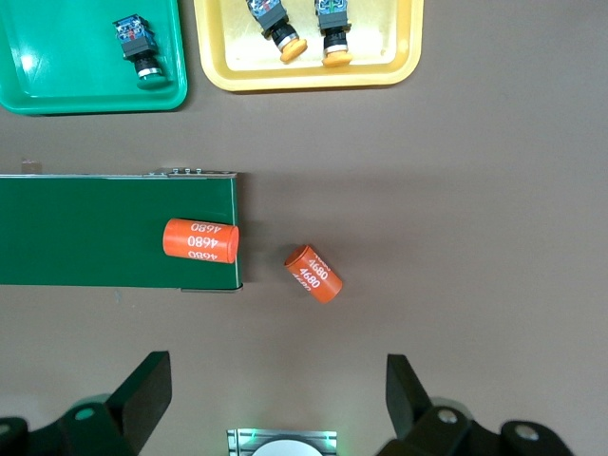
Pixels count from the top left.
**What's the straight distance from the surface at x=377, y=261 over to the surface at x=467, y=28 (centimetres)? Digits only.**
32

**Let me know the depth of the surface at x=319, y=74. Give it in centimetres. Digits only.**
45

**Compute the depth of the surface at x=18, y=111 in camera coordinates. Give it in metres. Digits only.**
0.47

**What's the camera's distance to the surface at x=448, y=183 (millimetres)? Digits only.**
502

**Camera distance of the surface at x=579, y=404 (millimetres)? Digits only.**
601

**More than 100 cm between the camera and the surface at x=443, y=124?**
No.

